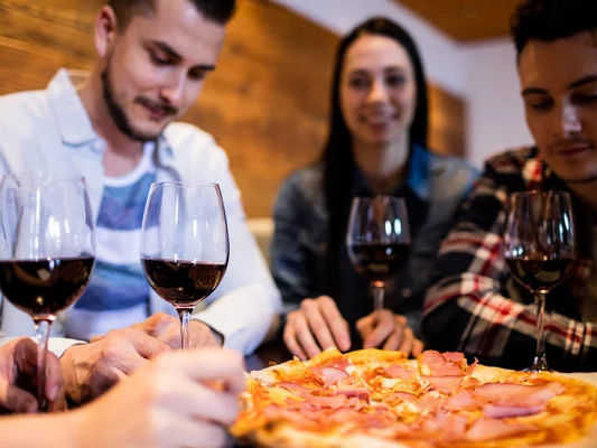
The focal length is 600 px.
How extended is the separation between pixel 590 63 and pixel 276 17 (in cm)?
260

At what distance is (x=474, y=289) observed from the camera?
1269 millimetres

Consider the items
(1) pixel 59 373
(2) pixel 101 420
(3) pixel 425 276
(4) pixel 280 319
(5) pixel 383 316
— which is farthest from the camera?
(3) pixel 425 276

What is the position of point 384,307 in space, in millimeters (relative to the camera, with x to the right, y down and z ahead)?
(286, 276, 1976)

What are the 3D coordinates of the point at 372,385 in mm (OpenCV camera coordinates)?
(102, 223, 822)

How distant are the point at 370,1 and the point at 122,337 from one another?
4.75m

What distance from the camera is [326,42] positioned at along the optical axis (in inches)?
167

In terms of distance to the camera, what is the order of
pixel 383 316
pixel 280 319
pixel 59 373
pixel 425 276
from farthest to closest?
pixel 425 276
pixel 280 319
pixel 383 316
pixel 59 373

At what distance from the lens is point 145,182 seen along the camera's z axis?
1569 mm

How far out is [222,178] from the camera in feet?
6.00

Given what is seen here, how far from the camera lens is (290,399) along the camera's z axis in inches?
28.2

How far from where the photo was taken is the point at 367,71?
2173 mm

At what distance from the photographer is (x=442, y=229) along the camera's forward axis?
2043 mm

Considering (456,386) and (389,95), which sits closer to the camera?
(456,386)

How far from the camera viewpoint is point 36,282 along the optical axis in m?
0.69

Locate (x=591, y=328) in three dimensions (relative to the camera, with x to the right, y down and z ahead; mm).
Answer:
(524, 187, 1070)

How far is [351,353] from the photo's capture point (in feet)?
3.23

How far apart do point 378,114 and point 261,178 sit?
1233 millimetres

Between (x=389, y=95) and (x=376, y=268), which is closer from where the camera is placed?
(x=376, y=268)

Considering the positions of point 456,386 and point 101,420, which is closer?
point 101,420

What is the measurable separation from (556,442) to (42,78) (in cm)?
150

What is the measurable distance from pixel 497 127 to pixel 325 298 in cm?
622

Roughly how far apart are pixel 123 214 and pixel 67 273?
0.79m
